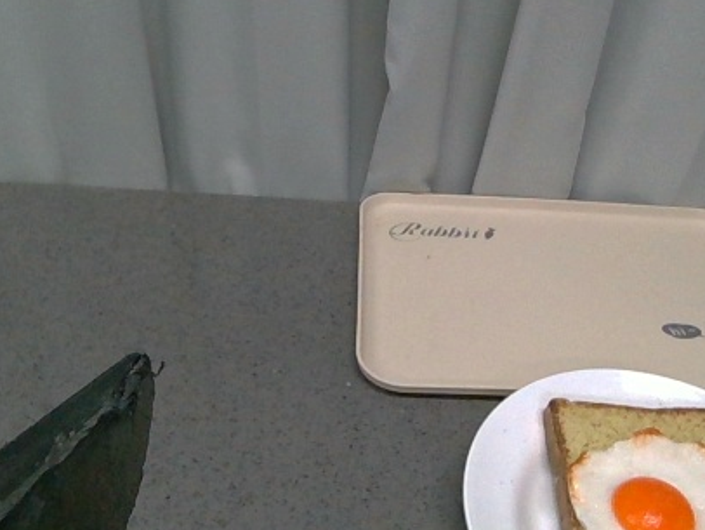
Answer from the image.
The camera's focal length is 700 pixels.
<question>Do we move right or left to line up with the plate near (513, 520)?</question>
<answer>right</answer>
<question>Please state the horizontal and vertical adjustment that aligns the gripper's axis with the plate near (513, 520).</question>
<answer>right: 2.7 in, then down: 9.8 in</answer>
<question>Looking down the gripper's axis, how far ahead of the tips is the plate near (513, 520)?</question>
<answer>about 7.0 in</answer>
